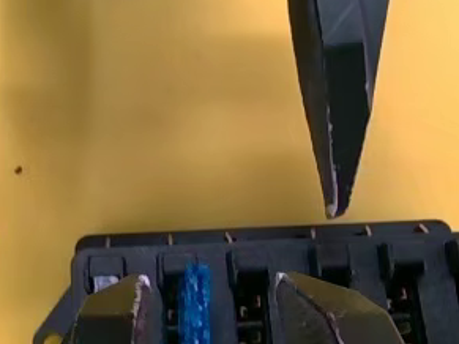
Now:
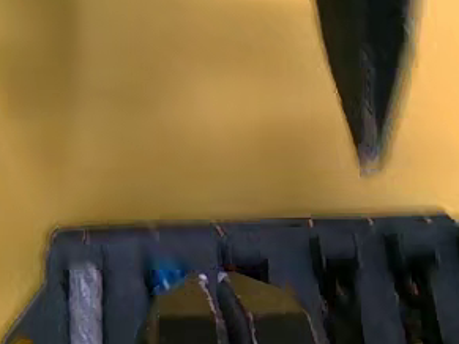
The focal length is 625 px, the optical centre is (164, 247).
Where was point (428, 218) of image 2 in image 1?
[425, 227]
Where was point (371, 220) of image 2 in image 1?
[369, 229]
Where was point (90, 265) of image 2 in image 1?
[111, 270]
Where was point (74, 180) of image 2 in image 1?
[102, 194]
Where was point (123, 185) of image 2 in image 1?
[145, 197]
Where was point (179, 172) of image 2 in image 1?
[196, 185]
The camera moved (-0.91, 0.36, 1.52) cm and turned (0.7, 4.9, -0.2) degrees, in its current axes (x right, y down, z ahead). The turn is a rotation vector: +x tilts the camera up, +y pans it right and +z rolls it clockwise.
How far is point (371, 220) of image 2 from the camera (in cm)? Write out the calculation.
Same point in image 1: (369, 229)
Lens distortion: small
With the camera's turn undone = (369, 229) rotated by (-0.7, -4.9, 0.2) degrees = (311, 238)
Parallax in x = 311 - 371 = -60 px
Pixels from centre = 311 - 164 = 147 px
Depth = (focal length · move right - pixels from centre · move ahead) / parallax = (625 · (-0.91) - 147 · 1.52) / (-60) = (-568.75 - 223.44) / (-60) = -792.19 / (-60) = 13.2 cm
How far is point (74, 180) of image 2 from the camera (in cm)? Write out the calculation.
Same point in image 1: (102, 194)
Lens distortion: small
With the camera's turn undone = (102, 194) rotated by (-0.7, -4.9, 0.2) degrees = (48, 201)
Parallax in x = 48 - 74 = -26 px
Pixels from centre = 48 - 164 = -116 px
Depth = (focal length · move right - pixels from centre · move ahead) / parallax = (625 · (-0.91) - (-116) · 1.52) / (-26) = (-568.75 - (-176.32)) / (-26) = -392.43 / (-26) = 15.1 cm
